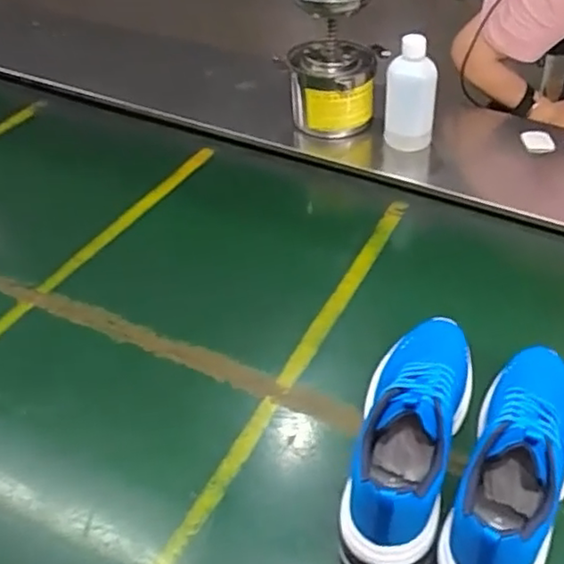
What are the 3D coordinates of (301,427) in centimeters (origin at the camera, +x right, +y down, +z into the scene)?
(2.6, 14.5, 67.4)

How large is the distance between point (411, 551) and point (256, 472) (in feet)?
0.59

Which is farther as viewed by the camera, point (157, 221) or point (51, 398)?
point (157, 221)

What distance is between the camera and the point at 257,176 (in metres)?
0.98

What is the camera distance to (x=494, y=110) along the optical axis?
1.07 m

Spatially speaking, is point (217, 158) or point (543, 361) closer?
point (543, 361)

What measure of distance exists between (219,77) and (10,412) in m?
0.69

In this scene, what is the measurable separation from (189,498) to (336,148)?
576 millimetres

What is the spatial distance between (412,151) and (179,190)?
0.36 m

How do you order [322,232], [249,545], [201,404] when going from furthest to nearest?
[322,232] > [201,404] > [249,545]

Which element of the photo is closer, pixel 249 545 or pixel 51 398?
pixel 249 545

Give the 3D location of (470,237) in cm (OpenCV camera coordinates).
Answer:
(27.9, -6.7, 89.3)

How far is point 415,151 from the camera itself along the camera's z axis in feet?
3.13

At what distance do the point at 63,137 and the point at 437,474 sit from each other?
0.84 meters

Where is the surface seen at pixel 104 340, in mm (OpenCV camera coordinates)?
(-195, 62, 783)

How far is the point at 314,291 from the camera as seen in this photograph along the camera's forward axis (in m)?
0.90

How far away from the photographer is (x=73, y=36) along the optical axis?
1300mm

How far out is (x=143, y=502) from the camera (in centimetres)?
63.5

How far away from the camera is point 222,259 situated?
94.2 centimetres

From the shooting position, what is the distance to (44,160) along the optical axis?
1.08m

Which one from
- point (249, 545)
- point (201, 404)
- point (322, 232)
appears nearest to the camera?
point (249, 545)

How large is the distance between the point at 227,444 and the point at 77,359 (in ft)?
0.69

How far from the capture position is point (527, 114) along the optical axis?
1.07 meters
